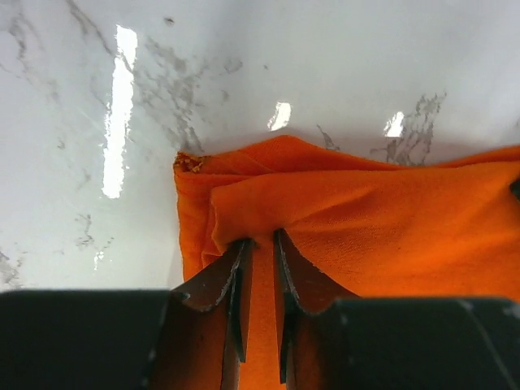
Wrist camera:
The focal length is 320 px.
Operator: left or right for the pinched orange cloth at pixel (x=392, y=231)
Robot: Right
